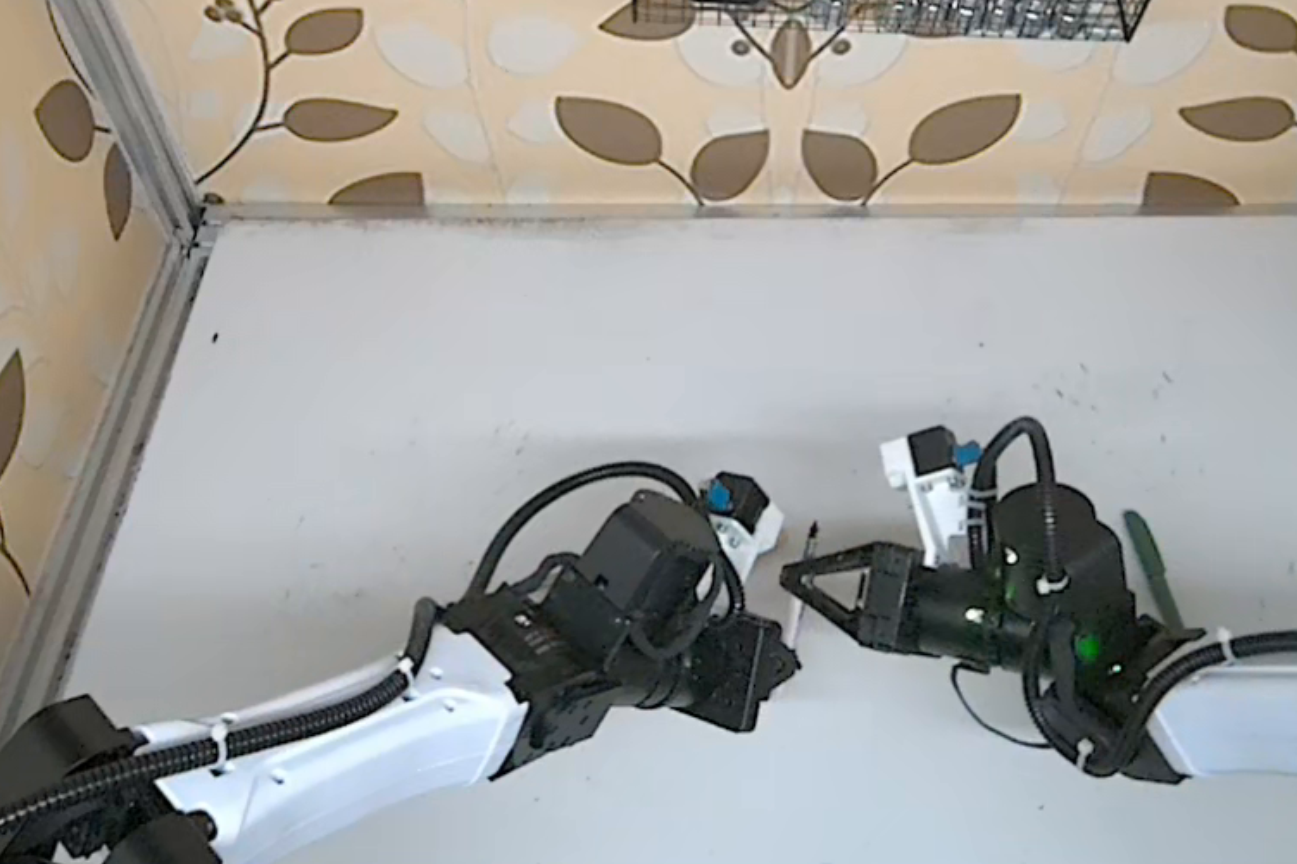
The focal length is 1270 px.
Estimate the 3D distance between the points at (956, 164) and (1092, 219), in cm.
14.2
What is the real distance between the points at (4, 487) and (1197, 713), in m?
0.859
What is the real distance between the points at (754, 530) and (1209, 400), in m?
0.510
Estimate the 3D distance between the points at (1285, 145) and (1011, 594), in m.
0.684
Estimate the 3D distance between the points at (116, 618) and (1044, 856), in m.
0.715
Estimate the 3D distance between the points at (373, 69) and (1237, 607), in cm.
84.4
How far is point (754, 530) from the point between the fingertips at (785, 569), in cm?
9.2
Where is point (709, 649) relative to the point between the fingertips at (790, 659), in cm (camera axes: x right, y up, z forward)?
-5.4, 3.1, -10.0
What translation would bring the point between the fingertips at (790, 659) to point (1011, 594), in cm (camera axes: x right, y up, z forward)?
11.8, 6.8, -12.2
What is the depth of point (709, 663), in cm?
74.0
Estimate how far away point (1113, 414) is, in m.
1.078
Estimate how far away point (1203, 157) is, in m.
1.200
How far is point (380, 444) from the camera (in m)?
1.065
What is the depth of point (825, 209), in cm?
125.4
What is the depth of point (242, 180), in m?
1.240
